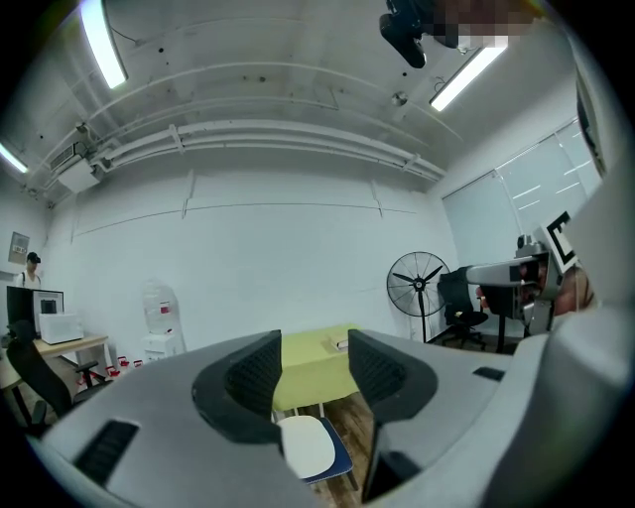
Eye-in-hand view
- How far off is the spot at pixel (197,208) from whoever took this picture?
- roughly 1.46 m
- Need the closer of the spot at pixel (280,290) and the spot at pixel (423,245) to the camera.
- the spot at pixel (280,290)
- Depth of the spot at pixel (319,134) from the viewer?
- roughly 1.47 m
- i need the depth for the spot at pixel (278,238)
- roughly 1.62 m
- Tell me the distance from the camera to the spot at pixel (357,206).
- roughly 1.98 m
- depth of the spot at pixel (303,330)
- roughly 1.46 m
